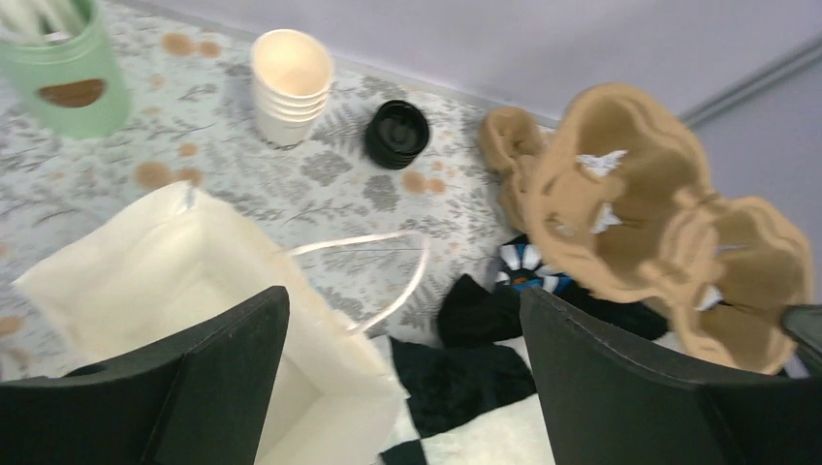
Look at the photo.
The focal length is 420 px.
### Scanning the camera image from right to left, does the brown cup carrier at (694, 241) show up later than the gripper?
No.

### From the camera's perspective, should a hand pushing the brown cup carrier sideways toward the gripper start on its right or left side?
Right.

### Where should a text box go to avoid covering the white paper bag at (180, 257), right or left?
Right.

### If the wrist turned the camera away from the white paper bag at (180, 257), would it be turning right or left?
Right.

